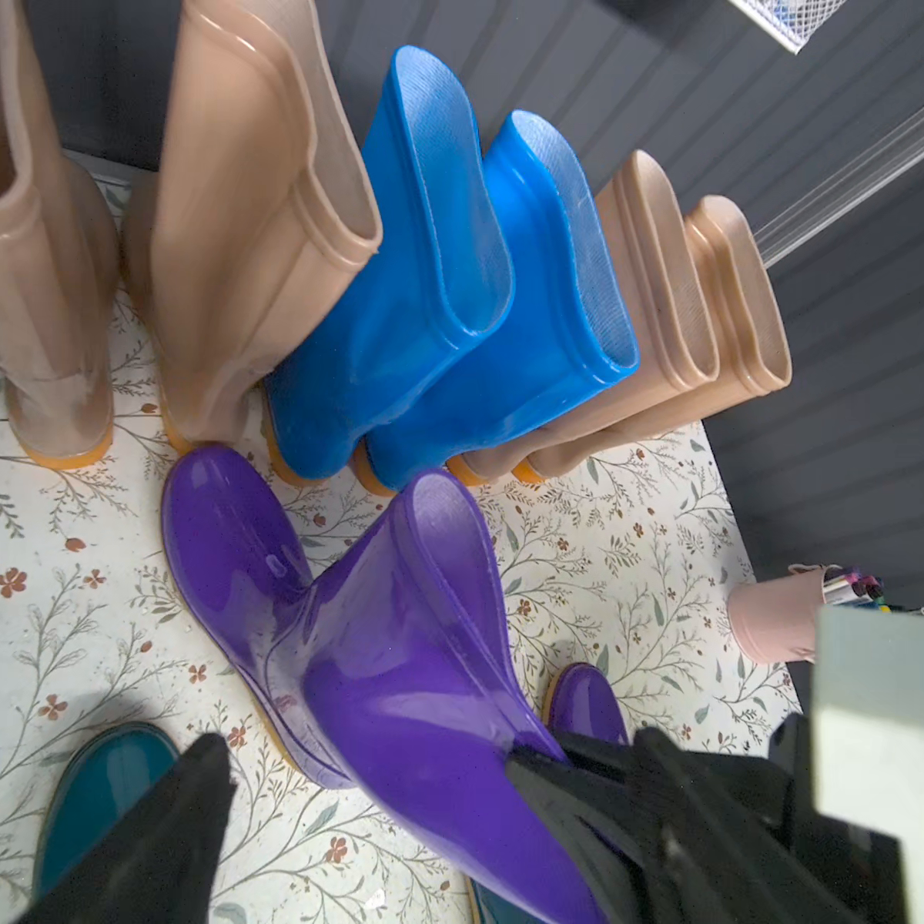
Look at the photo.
After going 1 inch forward, am I still short of the purple boot at (398, 691)? yes
gripper axis vs the purple boot at (398, 691): inside 1 inch? no
